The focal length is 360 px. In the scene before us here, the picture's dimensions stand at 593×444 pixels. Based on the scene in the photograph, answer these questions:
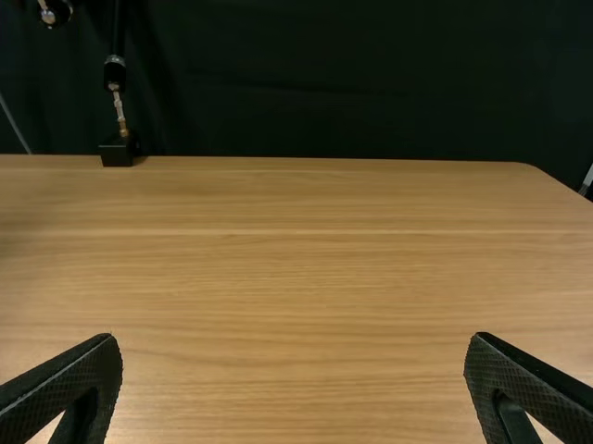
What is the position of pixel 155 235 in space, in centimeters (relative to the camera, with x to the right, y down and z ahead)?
(-15.3, 1.3, 40.6)

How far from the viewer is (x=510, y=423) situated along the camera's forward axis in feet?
0.260

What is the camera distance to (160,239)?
0.399m

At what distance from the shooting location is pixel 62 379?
0.073 meters

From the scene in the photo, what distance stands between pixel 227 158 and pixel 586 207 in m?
0.538

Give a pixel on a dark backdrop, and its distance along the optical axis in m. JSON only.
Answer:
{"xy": [352, 75], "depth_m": 0.655}

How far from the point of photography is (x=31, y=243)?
385mm

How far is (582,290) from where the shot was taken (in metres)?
0.348

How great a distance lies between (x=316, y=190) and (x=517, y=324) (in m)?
0.295

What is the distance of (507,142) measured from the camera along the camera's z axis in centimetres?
72.0

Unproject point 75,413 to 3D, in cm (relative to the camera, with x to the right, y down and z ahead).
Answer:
(-5.0, 4.4, 8.2)

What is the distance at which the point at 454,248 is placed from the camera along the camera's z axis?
40.4cm

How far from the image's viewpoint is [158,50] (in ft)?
2.078

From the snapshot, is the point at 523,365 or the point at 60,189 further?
the point at 60,189

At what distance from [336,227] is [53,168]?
0.449 metres

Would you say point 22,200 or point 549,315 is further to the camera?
point 22,200

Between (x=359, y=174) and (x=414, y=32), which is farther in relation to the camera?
(x=414, y=32)

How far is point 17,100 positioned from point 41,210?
341 mm
